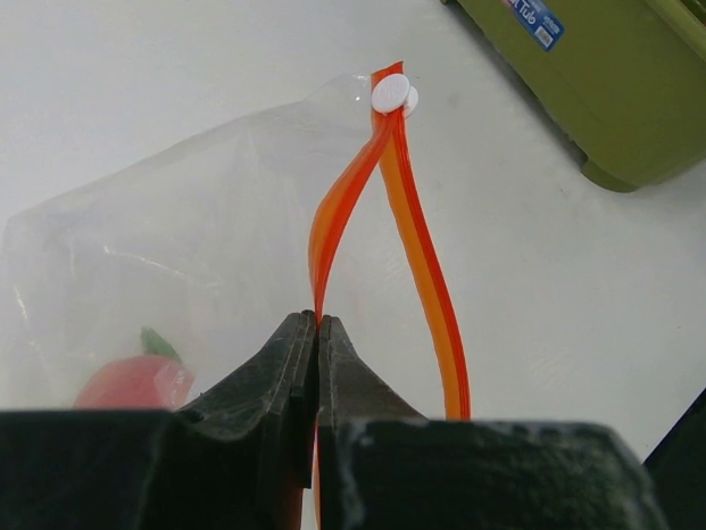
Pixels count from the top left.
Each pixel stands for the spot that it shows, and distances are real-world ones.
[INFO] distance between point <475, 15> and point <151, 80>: 33.9 centimetres.
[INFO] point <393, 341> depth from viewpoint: 38.3 centimetres.
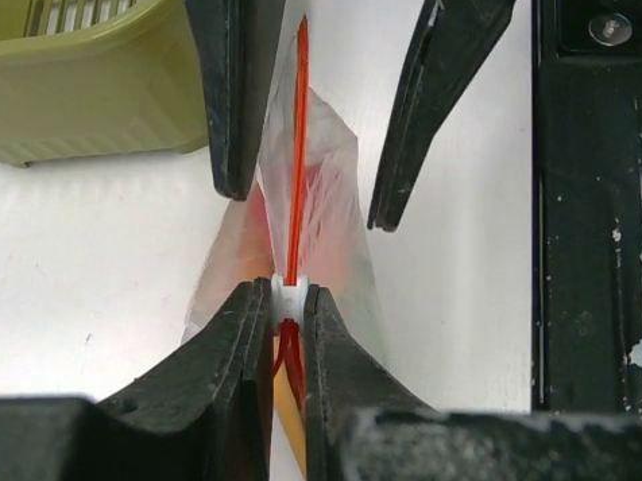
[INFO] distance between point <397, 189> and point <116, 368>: 31.5 centimetres.
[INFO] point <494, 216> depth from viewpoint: 40.4 centimetres.
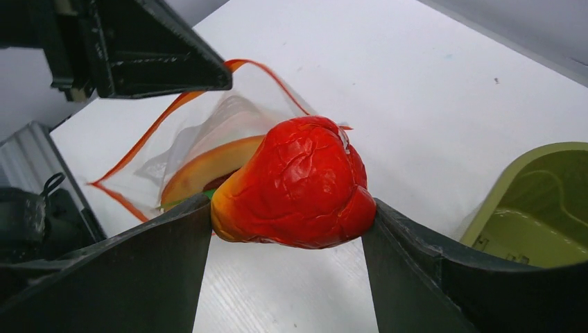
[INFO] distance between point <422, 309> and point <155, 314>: 7.4 centimetres.
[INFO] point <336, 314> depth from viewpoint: 37.9 centimetres.
